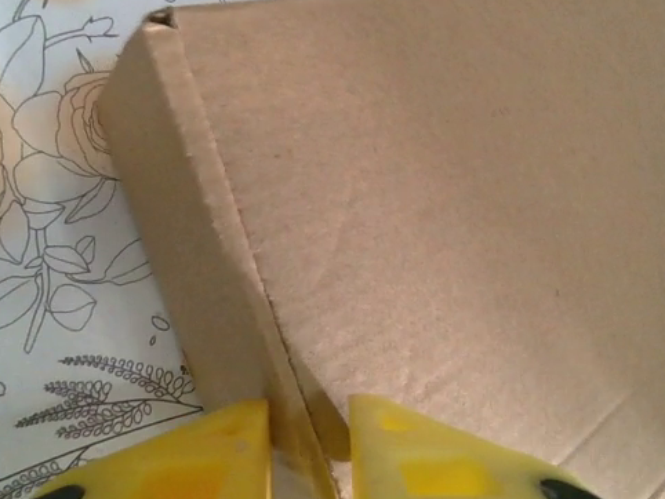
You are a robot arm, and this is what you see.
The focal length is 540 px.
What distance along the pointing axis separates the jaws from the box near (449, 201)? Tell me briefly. Around 47 mm to go.
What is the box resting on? A surface with a floral pattern.
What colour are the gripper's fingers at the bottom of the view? The gripper's fingers are yellow.
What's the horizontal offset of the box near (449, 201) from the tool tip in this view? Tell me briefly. 33 mm to the right, more or less.
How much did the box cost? Can't tell from the photo.
